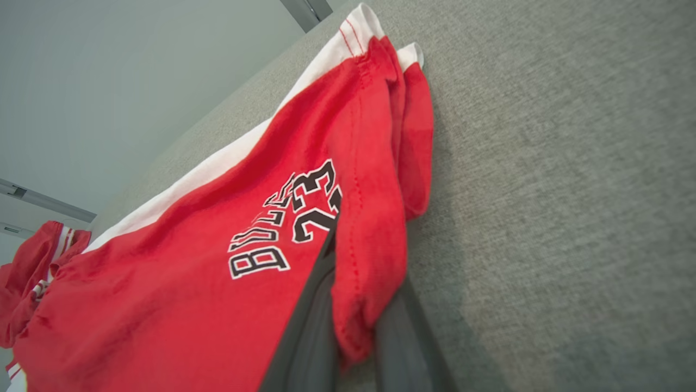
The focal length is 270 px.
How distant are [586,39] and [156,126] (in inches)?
29.49

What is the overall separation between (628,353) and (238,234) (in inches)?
6.48

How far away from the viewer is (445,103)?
0.12 m

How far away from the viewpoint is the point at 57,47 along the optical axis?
0.45 m

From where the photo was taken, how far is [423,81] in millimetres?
124

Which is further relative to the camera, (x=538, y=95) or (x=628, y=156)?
(x=538, y=95)

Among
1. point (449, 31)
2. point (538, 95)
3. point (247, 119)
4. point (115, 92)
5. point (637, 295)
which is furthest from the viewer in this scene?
point (115, 92)

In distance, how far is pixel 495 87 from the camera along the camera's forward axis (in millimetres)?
110

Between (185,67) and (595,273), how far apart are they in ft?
2.17

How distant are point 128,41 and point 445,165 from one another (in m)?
0.63

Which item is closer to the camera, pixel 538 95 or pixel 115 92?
pixel 538 95

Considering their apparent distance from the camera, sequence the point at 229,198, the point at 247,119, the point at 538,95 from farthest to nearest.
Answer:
the point at 247,119 > the point at 229,198 > the point at 538,95

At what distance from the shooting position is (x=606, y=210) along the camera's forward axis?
75mm

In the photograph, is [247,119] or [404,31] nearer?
[404,31]

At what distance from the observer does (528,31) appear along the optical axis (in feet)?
0.37

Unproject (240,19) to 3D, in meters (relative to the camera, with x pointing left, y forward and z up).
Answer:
(0.197, 0.484, 0.322)

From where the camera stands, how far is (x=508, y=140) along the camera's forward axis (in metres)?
0.10

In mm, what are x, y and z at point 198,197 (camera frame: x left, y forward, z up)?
(107, 191, -2)

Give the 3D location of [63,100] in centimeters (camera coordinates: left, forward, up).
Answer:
(58.8, 52.2, 19.3)

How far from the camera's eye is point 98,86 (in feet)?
1.70

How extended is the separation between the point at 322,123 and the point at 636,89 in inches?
5.02

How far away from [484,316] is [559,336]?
19mm

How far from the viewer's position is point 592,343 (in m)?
0.07
